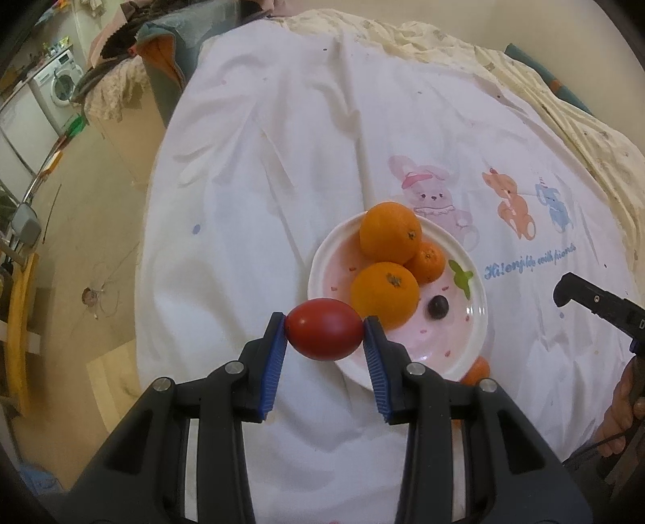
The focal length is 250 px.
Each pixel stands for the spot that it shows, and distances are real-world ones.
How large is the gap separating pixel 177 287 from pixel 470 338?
29.4cm

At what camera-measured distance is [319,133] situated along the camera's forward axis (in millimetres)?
316

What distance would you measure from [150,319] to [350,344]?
0.669 feet

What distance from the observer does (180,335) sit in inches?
7.13

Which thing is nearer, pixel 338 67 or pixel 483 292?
pixel 483 292

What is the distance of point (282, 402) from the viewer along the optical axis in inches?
6.98

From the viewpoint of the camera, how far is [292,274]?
0.231 meters

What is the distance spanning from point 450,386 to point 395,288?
5.16 inches

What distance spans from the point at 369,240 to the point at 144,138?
0.724 m

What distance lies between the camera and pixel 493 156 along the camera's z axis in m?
0.357

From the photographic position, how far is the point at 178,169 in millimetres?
256

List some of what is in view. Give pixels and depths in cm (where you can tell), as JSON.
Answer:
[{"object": "floor", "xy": [93, 242]}, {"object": "red tomato", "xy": [325, 329], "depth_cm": 10.2}, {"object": "small dark grape", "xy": [438, 306], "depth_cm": 23.8}]

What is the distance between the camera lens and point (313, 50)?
429mm

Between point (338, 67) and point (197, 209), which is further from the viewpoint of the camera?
point (338, 67)

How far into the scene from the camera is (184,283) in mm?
198

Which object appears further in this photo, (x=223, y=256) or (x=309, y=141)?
(x=309, y=141)

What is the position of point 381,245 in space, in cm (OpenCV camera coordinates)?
(5.2, -1.2, 22.1)

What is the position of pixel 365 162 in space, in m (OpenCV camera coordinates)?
(0.052, -0.124, 0.300)
